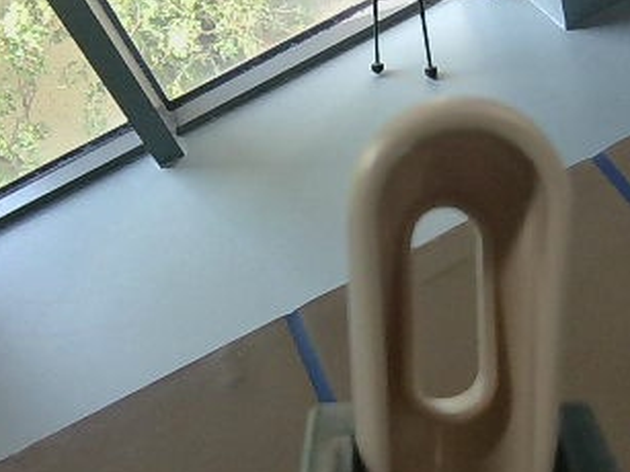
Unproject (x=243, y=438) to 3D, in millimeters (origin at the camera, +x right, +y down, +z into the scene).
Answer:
(-44, 126, 605)

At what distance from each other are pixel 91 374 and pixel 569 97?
1059 mm

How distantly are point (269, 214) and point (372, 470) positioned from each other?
1817 millimetres

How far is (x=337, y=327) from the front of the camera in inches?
24.90

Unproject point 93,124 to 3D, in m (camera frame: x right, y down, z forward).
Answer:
(-0.504, -0.256, 2.227)

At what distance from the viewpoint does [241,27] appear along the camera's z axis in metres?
2.180

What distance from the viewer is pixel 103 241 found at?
6.862 feet

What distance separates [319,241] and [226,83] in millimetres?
576

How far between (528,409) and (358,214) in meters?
0.038

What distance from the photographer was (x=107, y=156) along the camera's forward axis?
2.224 metres

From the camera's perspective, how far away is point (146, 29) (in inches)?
83.49

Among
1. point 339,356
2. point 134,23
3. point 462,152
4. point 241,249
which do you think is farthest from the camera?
point 134,23

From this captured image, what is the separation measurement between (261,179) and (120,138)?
16.21 inches

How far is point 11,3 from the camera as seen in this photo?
1985 mm

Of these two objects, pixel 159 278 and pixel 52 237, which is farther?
pixel 52 237

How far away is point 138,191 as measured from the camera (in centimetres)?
215.9

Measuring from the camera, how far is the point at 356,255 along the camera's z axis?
5.10 inches

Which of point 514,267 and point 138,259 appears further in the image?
point 138,259

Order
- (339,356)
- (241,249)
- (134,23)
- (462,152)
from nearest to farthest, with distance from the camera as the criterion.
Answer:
(462,152)
(339,356)
(241,249)
(134,23)

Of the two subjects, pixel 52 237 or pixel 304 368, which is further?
pixel 52 237

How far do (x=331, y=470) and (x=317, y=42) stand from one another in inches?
84.27

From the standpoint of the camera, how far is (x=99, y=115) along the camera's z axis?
2.214 m

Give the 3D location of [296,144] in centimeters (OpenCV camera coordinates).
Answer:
(-3.9, -19.6, 206.2)
